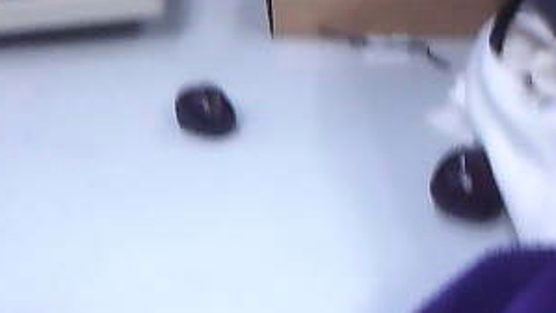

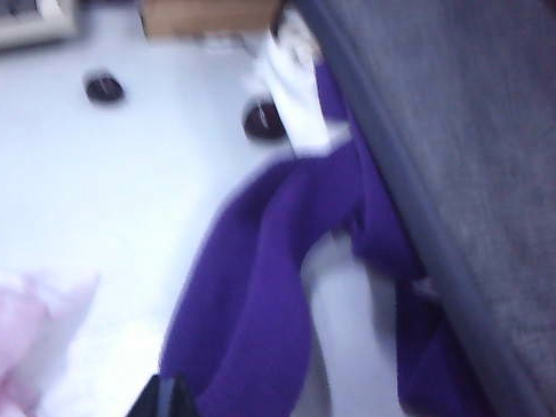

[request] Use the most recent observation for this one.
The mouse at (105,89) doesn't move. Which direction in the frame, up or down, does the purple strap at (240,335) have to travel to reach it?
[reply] up
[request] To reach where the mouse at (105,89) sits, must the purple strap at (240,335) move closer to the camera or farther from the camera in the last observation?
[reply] farther
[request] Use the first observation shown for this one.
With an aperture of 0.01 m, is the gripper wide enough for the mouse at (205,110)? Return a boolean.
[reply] false
